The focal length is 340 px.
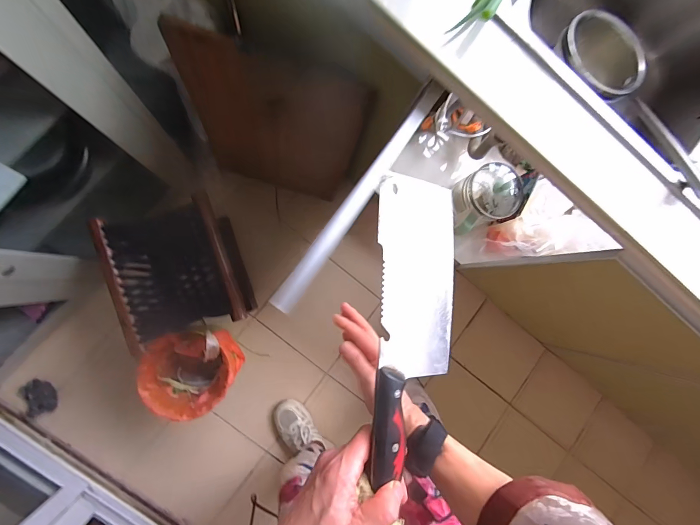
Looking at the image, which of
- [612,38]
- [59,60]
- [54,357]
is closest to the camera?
[59,60]

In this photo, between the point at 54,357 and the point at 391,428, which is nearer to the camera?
the point at 391,428

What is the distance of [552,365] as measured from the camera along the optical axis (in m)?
1.181

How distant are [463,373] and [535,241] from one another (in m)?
0.533

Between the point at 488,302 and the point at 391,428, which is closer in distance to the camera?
the point at 391,428

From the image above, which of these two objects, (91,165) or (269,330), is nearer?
(91,165)

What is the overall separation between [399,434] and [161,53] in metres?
0.721

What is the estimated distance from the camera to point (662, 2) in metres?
0.638

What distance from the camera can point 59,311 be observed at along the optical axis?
92.1cm

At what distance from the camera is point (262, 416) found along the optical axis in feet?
3.423

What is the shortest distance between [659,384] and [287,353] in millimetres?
1585

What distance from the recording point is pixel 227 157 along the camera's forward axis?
101.5 cm

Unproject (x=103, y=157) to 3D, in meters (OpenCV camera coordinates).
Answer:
(-0.540, -0.231, 0.747)

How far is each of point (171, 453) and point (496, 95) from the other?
50.32 inches

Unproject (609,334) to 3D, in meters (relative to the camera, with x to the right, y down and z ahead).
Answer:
(0.914, 0.255, 1.191)

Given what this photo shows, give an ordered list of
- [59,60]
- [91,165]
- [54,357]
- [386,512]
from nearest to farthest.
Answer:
[386,512], [59,60], [91,165], [54,357]

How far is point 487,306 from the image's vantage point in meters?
1.178

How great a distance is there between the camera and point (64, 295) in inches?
34.46

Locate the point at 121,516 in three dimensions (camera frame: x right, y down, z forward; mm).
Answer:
(-646, 722, 952)

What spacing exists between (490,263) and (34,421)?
1.380 metres

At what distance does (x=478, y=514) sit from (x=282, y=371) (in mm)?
820

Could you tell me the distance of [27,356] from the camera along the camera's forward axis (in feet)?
2.962

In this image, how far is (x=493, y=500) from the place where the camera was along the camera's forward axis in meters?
0.338
